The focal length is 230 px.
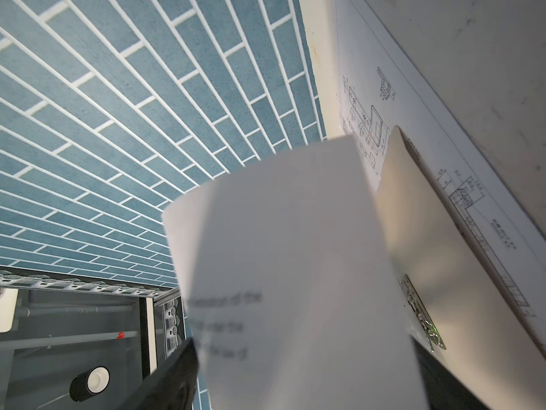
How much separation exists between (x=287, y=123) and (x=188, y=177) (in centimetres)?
26.2

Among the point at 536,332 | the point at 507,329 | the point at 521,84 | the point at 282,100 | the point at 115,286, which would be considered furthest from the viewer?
the point at 115,286

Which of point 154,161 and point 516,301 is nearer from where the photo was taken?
point 516,301

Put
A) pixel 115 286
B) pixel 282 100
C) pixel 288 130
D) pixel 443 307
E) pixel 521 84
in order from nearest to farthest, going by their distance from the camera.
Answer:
pixel 521 84 → pixel 443 307 → pixel 282 100 → pixel 288 130 → pixel 115 286

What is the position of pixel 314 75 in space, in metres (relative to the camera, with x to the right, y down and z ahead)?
(0.077, -0.213, 0.410)

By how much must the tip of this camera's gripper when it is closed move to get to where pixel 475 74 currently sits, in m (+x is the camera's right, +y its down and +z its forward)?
(0.084, -0.109, 0.006)

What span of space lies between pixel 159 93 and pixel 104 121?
0.102 meters

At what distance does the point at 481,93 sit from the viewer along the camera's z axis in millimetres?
98

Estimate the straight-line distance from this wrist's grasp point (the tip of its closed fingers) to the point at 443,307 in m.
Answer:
0.234

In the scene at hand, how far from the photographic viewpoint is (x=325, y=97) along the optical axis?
0.399m

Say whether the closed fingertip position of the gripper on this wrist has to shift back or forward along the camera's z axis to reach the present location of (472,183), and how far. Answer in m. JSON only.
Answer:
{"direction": "forward", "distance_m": 0.032}

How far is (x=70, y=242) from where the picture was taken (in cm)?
62.6

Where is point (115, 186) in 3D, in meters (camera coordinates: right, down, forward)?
(-0.332, -0.035, 0.524)

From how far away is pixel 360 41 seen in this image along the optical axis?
0.193 m

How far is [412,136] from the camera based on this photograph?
168 millimetres

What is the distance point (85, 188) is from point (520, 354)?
66.8 centimetres

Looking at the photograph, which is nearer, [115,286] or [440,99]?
[440,99]

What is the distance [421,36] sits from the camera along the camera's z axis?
0.398ft

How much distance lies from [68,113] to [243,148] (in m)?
0.294

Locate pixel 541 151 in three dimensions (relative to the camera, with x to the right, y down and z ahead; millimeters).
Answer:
(105, -20, 81)

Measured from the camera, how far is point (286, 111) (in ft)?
1.643

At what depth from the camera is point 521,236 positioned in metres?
0.103

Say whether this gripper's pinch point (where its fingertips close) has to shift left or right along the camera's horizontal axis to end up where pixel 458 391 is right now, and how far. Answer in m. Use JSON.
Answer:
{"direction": "right", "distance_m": 0.044}

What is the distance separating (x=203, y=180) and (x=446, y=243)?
529mm

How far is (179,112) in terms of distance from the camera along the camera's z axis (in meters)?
0.434

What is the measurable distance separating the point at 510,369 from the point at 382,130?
208 millimetres

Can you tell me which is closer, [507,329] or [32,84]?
[507,329]
